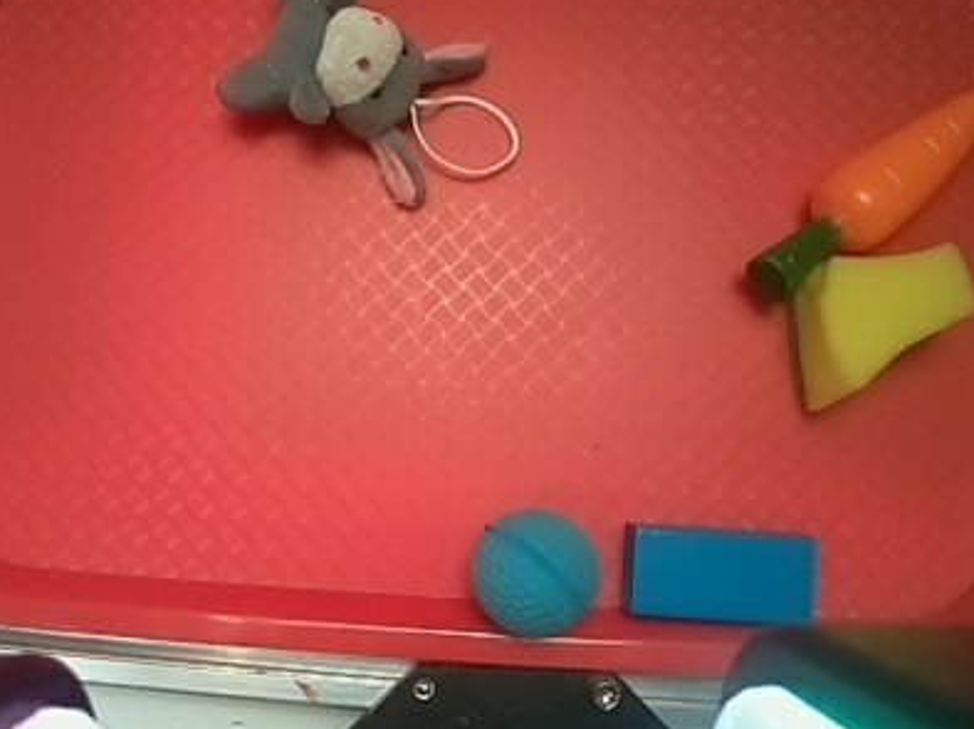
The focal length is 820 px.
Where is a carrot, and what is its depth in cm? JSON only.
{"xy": [903, 171], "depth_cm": 26.2}
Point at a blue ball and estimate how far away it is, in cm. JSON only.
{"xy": [535, 572], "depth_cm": 23.8}
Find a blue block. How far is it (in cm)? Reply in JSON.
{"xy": [720, 572], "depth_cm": 25.5}
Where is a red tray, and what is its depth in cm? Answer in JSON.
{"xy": [8, 379], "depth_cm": 28.6}
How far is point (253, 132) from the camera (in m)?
0.289
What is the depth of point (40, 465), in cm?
28.2
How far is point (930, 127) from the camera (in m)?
0.268
